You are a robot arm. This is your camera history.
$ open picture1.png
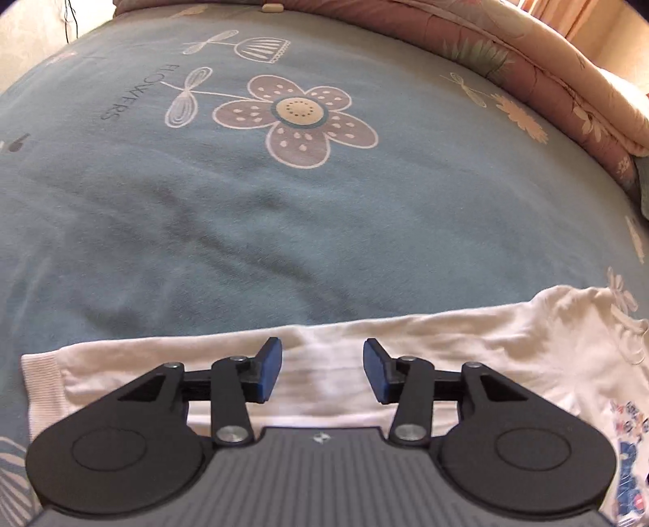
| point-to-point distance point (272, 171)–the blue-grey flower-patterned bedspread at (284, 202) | 3.6 centimetres. |
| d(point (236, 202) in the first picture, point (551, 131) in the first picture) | 69.9 centimetres. |
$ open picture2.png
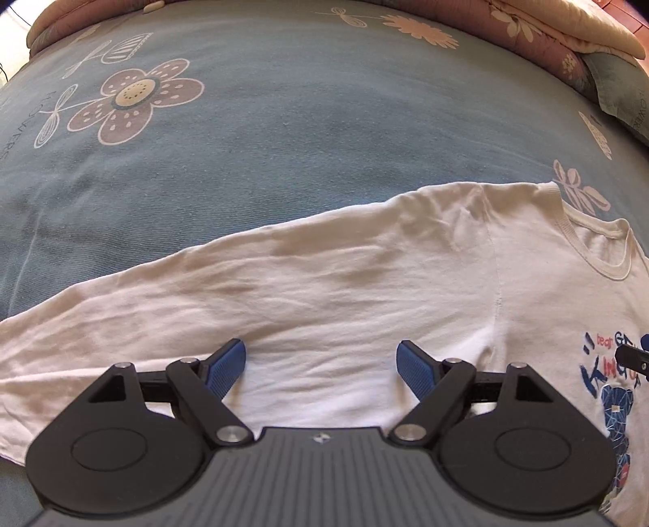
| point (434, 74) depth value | 30.8 centimetres. |
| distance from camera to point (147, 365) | 14.1 centimetres. |
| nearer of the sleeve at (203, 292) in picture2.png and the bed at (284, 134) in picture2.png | The sleeve. |
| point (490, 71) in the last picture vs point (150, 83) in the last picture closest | Point (150, 83) in the last picture. |
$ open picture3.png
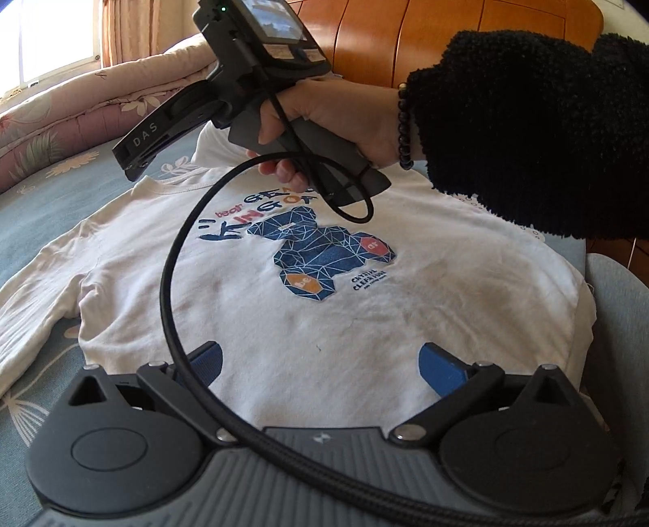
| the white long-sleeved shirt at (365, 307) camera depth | 19.7 centimetres. |
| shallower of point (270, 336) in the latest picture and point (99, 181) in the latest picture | Point (270, 336) in the latest picture. |
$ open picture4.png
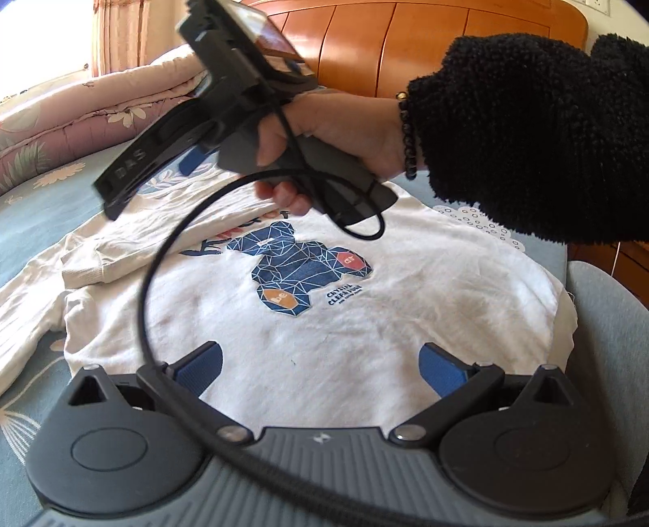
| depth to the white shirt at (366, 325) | 20.2 centimetres. |
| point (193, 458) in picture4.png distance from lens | 4.8 centimetres. |
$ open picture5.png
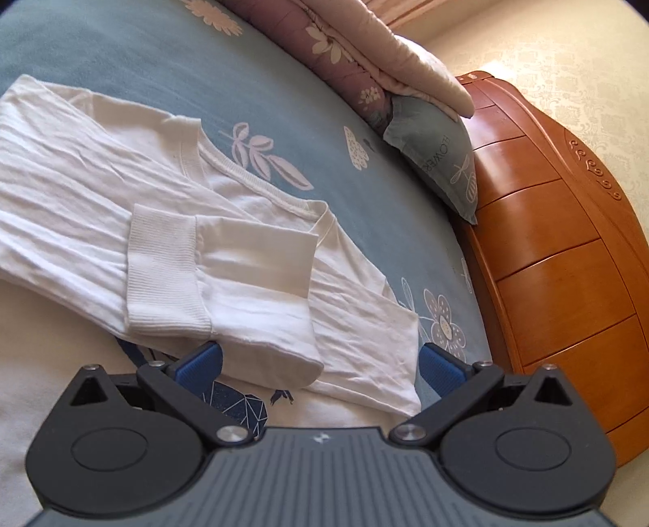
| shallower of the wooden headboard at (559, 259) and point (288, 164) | Point (288, 164). |
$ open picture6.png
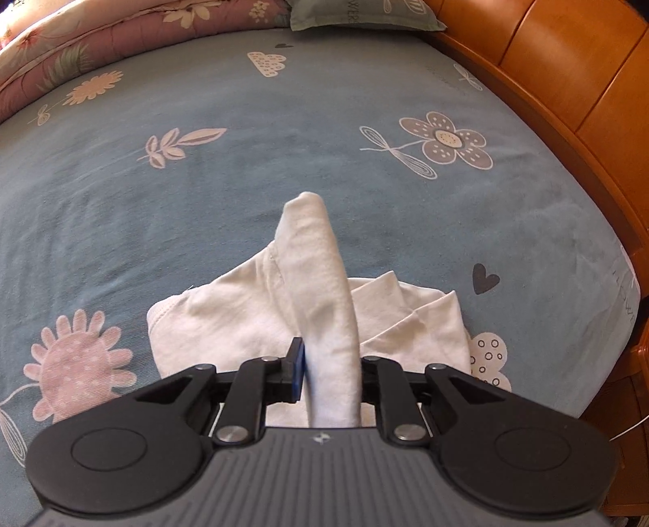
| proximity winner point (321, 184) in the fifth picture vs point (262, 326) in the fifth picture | Point (262, 326) in the fifth picture. |
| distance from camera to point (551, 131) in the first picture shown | 48.3 centimetres. |
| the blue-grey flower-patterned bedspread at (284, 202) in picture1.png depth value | 23.4 centimetres. |
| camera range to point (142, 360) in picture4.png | 16.3 centimetres. |
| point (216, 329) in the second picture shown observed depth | 15.4 centimetres. |
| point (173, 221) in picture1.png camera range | 20.8 centimetres. |
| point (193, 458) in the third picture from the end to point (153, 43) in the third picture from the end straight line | 268.2 centimetres. |
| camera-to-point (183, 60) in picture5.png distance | 26.4 centimetres. |
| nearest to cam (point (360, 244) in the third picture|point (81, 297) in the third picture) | Point (81, 297) in the third picture. |
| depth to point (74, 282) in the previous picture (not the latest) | 11.1 centimetres. |
